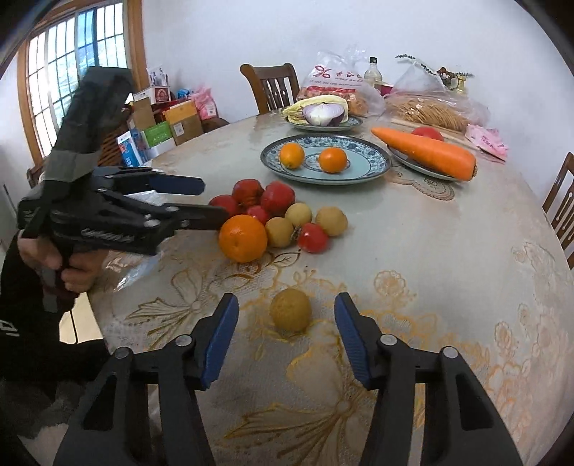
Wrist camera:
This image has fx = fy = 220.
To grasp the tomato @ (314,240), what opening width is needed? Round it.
0.02m

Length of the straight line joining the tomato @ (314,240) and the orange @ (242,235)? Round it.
0.05m

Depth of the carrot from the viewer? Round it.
0.21m

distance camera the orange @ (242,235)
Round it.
0.15m

